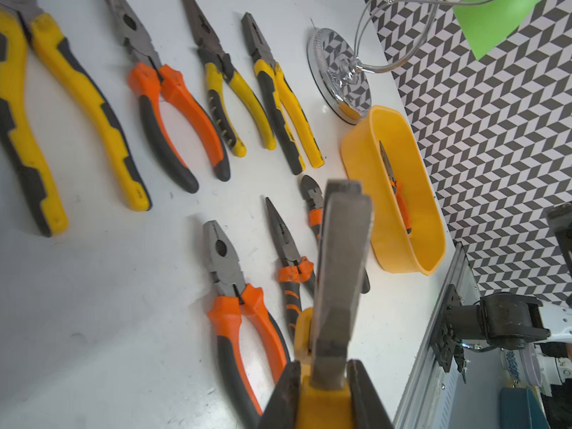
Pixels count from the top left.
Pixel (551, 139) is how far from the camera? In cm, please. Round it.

50 cm.

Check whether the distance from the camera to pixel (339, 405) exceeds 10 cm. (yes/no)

No.

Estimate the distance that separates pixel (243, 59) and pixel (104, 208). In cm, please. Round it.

22 cm.

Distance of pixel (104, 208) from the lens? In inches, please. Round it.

7 in.

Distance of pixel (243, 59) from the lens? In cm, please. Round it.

30 cm.

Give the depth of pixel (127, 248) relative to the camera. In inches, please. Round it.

7 in.

